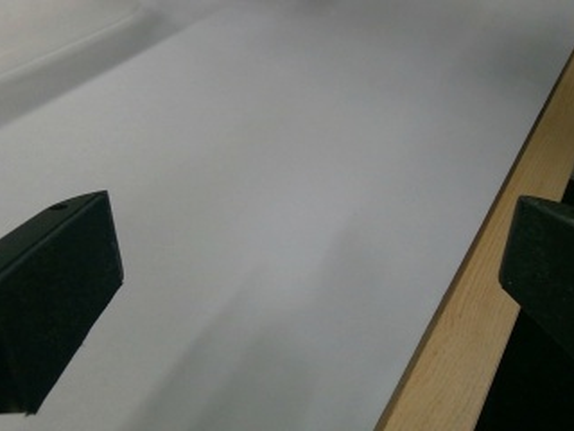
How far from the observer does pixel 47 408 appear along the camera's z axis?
0.392ft

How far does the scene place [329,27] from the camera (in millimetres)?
273

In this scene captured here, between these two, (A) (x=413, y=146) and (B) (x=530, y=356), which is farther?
(A) (x=413, y=146)

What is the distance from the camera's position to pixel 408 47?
268 mm

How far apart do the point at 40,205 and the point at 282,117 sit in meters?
0.123

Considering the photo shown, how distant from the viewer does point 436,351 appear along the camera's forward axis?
147 millimetres

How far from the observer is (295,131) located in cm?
20.7

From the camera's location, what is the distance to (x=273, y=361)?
5.34 inches

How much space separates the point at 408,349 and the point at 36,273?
0.402 feet

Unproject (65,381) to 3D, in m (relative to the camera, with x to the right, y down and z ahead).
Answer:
(-0.072, 0.054, 0.124)

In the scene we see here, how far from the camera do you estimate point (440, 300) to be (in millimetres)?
156

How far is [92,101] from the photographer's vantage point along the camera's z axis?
0.204 meters

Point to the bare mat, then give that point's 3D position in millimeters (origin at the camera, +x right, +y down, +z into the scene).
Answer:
[280, 180], at (-3, -17, 185)

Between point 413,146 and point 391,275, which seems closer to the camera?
point 391,275

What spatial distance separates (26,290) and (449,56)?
11.17 inches

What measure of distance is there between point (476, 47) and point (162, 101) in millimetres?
222

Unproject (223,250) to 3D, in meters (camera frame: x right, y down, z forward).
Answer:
(-0.026, 0.014, 0.160)
